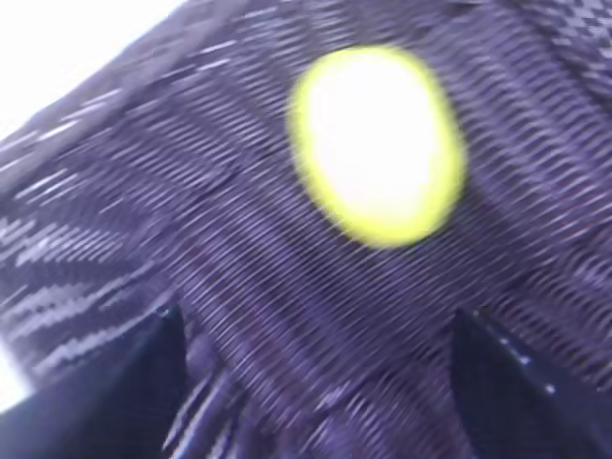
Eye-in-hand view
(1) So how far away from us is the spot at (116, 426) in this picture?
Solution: 8.4 cm
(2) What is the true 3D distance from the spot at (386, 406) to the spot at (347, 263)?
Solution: 7.4 cm
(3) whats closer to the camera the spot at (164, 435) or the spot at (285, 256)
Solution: The spot at (164, 435)
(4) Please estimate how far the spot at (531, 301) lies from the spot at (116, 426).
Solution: 21.3 cm
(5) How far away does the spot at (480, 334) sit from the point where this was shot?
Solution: 10.0 cm
